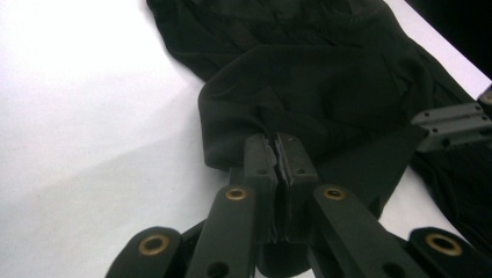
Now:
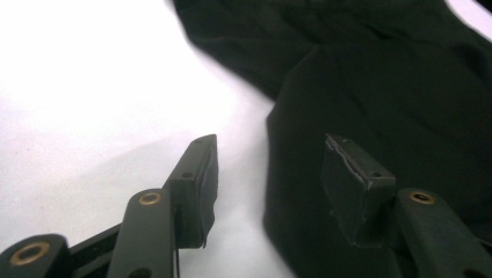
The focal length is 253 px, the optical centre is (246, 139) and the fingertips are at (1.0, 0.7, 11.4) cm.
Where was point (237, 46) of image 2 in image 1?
[209, 58]
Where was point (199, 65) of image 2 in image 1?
[172, 72]
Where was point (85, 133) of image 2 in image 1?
[75, 134]
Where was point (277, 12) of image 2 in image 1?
[248, 27]
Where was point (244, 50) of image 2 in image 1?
[215, 62]
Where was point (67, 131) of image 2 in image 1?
[59, 131]
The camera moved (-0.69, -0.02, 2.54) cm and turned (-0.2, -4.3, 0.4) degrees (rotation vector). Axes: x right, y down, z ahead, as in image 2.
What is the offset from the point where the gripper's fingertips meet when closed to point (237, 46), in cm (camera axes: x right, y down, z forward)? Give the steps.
Same point in image 1: (209, 58)
Lens distortion: small, but the point shifts too little to triangulate reliably
Depth ~ 16.9 cm
Right of the camera = (x - centre x) * depth / focal length = (237 - 246) * 16.9 / 253 = -0.6 cm
Down from the camera = (y - centre y) * depth / focal length = (46 - 139) * 16.9 / 253 = -6.2 cm
Offset = (right, down, depth) - fingertips = (-0.6, -6.2, 16.9) - (1.0, 0.7, 11.4) = (-1.6, -6.9, 5.5) cm
Would closing now pinch that exact spot? no
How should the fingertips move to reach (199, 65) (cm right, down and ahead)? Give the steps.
Same point in image 1: (172, 72)
Lens distortion: small
With the camera's turn undone = (172, 72) rotated by (0.2, 4.3, -0.4) degrees = (192, 73)
Disparity in y = 73 - 65 = 8 px, too small to triangulate
Depth ~ 16.2 cm
Right of the camera = (x - centre x) * depth / focal length = (199 - 246) * 16.2 / 253 = -3.0 cm
Down from the camera = (y - centre y) * depth / focal length = (65 - 139) * 16.2 / 253 = -4.7 cm
Offset = (right, down, depth) - fingertips = (-3.0, -4.7, 16.2) - (1.0, 0.7, 11.4) = (-4.0, -5.4, 4.8) cm
Would closing now pinch that exact spot? no
